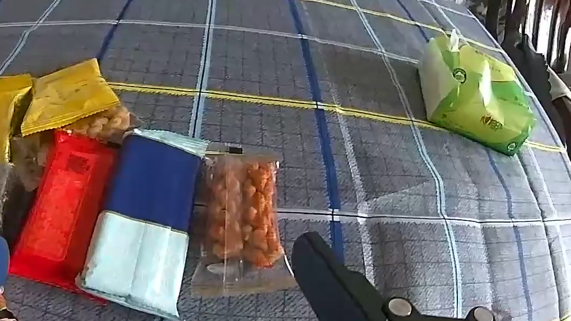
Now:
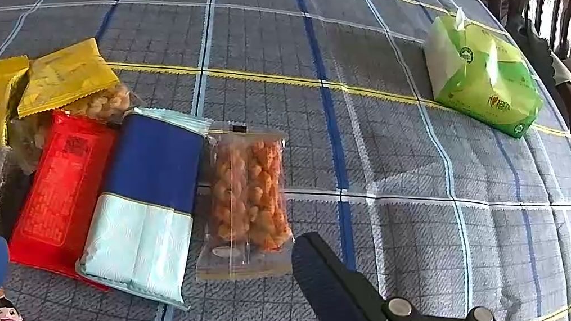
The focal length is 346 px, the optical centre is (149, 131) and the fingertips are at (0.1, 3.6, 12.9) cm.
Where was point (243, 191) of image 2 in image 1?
[237, 210]
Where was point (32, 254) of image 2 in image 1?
[34, 268]
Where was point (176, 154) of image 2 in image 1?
[173, 174]
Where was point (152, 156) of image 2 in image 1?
[150, 175]
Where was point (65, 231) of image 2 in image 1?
[66, 247]
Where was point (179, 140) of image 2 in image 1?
[177, 161]
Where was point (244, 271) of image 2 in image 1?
[237, 287]
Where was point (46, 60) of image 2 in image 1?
[49, 80]
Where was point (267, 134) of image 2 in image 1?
[262, 156]
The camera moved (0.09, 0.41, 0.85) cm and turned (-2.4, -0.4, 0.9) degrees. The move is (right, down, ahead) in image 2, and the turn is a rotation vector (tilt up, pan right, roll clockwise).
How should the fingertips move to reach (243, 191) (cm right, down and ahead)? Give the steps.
Match in image 1: (237, 210)
Lens distortion: small
Corrected for the turn = (237, 210) rotated by (2.4, 0.4, -0.9) degrees = (240, 194)
Disparity in x = 240 − 243 = -3 px, too small to triangulate
Estimated depth ≈ 19.0 cm
Right of the camera ≈ 5.4 cm
Down from the camera ≈ 3.4 cm
Offset = (right, down, depth) − fingertips = (5.4, 3.4, 19.0) − (0.1, 3.6, 12.9) = (5.3, -0.2, 6.1) cm
Is that point where the fingertips would close? no
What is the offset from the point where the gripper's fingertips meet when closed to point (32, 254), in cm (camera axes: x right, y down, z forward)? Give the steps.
Match in image 1: (34, 268)
Lens distortion: too large to triangulate
Estimated depth ≈ 16.9 cm
Right of the camera ≈ -6.2 cm
Down from the camera ≈ 6.6 cm
Offset = (right, down, depth) − fingertips = (-6.2, 6.6, 16.9) − (0.1, 3.6, 12.9) = (-6.3, 3.0, 4.0) cm
Is that point where the fingertips would close? no
